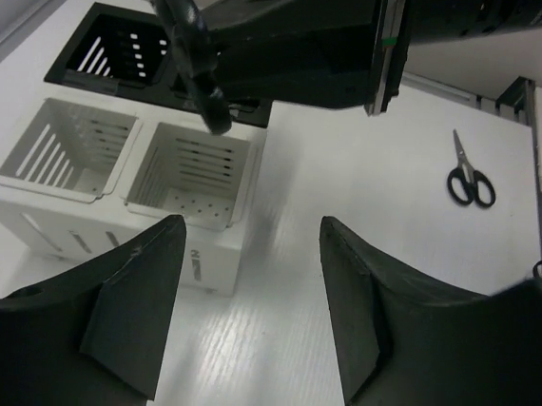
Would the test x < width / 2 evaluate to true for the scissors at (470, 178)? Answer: no
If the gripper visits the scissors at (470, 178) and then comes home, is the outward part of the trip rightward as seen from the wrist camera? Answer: yes
